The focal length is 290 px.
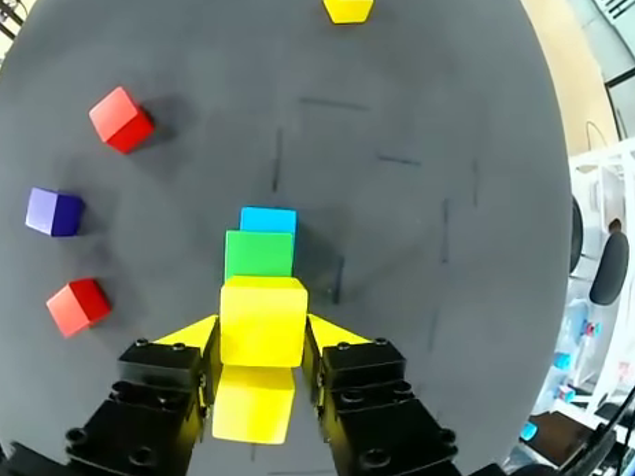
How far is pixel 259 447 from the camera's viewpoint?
18.6 cm

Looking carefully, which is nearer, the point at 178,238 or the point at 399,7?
the point at 178,238

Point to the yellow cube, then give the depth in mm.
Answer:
[262, 318], 95 mm

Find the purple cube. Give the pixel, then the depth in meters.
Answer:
(54, 211), 0.128 meters

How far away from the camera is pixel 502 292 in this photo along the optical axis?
0.730ft

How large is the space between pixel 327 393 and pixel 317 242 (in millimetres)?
124

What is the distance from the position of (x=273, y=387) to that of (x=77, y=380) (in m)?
0.199

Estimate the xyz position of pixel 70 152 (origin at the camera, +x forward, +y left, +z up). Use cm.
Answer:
(15.5, 18.7, 6.3)

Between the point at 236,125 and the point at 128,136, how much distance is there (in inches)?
2.95

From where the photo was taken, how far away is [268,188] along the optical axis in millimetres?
184

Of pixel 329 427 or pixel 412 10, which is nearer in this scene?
pixel 329 427

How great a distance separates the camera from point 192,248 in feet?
0.577

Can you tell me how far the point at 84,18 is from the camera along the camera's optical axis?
0.147 meters

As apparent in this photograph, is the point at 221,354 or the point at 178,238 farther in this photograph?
the point at 178,238

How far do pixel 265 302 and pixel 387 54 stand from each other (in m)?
0.216

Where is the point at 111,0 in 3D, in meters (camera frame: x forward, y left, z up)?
(0.152, 0.188, 0.229)

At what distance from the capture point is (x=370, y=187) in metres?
0.197

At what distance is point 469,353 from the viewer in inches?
8.56

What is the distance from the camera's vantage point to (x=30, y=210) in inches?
4.87
